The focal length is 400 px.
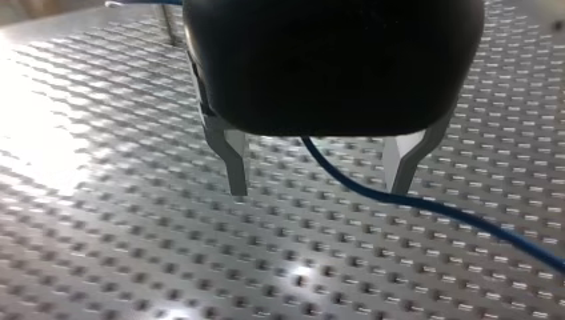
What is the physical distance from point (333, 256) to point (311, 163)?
0.085 meters

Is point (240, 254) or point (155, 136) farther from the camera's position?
point (155, 136)

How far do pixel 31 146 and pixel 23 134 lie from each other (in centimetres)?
2.1

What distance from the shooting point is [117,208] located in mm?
315

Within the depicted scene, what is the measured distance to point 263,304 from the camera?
26.2 cm

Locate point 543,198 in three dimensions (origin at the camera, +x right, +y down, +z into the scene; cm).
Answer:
(19.1, 1.9, 30.3)

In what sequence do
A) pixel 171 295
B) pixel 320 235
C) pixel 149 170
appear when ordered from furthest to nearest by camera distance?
1. pixel 149 170
2. pixel 320 235
3. pixel 171 295

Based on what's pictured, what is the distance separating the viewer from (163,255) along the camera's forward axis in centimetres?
28.8

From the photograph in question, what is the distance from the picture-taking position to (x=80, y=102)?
398 millimetres

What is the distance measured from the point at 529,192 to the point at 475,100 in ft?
0.345

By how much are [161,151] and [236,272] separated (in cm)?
13.6

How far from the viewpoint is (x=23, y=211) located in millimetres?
318

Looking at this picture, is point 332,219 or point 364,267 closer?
point 364,267

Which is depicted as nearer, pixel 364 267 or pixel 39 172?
pixel 364 267

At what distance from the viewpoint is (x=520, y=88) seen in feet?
1.242

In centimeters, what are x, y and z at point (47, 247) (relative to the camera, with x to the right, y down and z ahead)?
(-17.5, 5.4, 29.6)

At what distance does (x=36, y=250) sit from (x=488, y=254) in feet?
1.048

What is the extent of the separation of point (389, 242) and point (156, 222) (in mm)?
172

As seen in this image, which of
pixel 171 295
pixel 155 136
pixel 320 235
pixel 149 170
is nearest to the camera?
pixel 171 295

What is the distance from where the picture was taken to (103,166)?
344mm

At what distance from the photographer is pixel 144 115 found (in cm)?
38.1

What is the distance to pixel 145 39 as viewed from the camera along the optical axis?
0.461 m

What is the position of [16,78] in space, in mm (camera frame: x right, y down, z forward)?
(-286, -100, 429)
